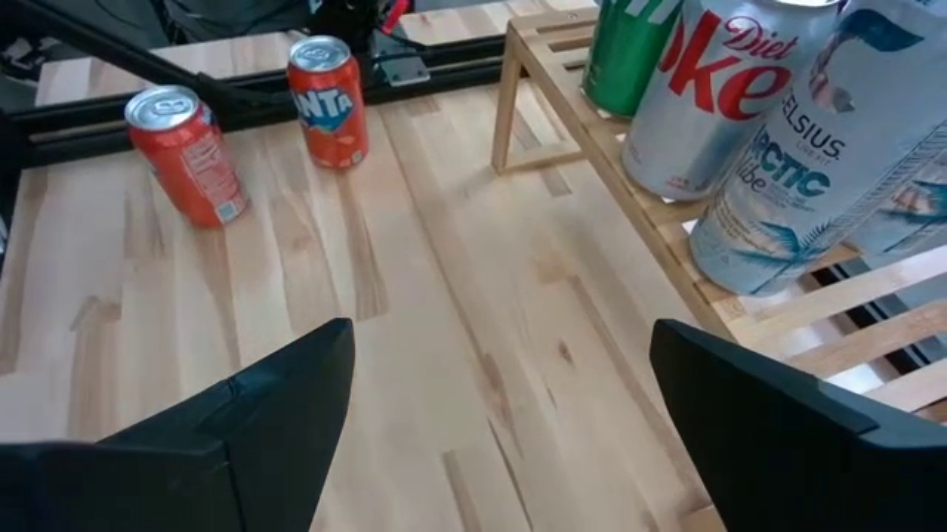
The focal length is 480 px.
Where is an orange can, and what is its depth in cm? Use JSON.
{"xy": [323, 76], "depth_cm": 42.1}
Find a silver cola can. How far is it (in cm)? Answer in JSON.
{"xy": [742, 45], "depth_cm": 20.5}
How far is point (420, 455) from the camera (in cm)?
35.7
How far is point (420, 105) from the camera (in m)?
0.58
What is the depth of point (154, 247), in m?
0.45
